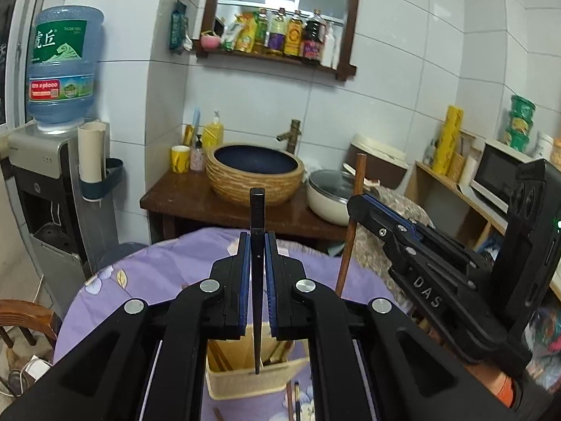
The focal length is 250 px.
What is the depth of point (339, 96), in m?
1.106
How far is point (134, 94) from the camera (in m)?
0.741
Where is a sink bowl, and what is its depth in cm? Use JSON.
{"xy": [235, 181], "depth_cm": 81.8}
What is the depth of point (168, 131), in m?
1.009
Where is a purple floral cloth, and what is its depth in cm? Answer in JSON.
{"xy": [153, 275], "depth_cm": 49.7}
